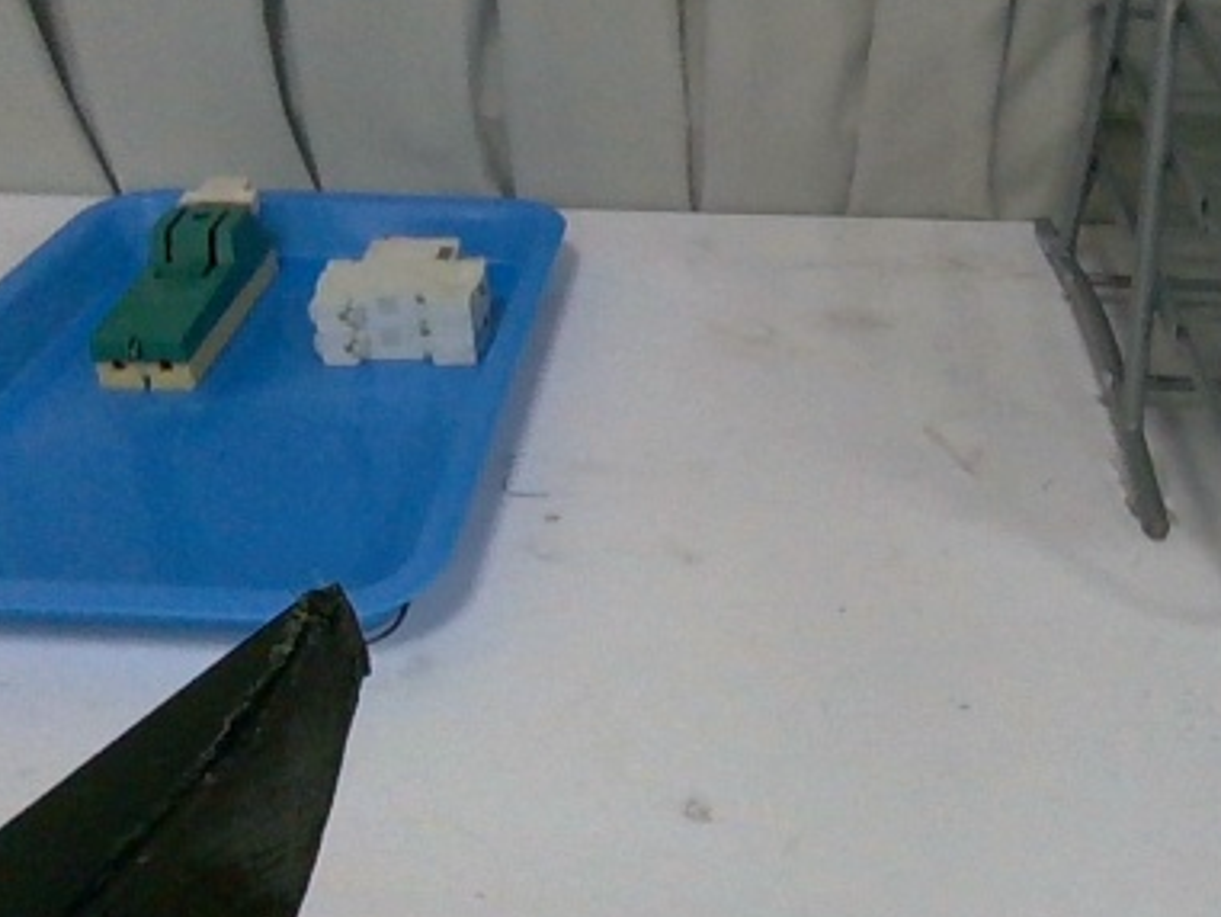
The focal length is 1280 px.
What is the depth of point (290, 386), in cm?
60.0
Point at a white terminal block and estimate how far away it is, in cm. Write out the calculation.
Position in the image: (411, 299)
Edges: (312, 301), (488, 301)
Span in pixels = 488 - 312 = 176 px
Physical span ≈ 8.2 cm
Distance = focal length × physical span / span in pixels = 1280 × 8.2 / 176 = 59.6 cm
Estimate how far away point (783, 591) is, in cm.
48.9
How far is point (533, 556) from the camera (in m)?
0.504
